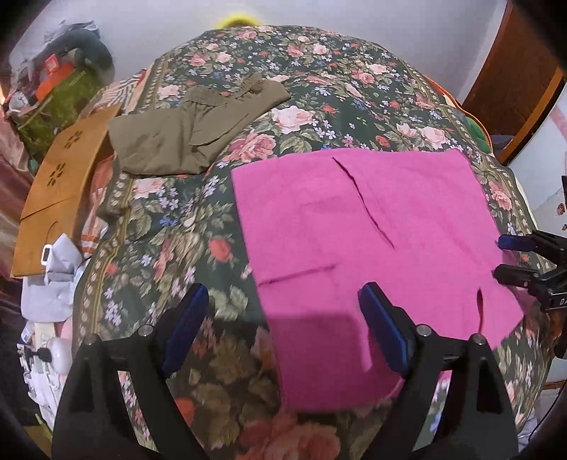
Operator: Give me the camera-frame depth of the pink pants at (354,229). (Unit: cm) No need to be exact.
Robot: 15
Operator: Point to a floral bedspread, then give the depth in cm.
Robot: (312,81), 31 centimeters
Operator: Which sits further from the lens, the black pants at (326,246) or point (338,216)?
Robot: not in the image
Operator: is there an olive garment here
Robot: yep
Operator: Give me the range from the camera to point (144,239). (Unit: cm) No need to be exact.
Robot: 25
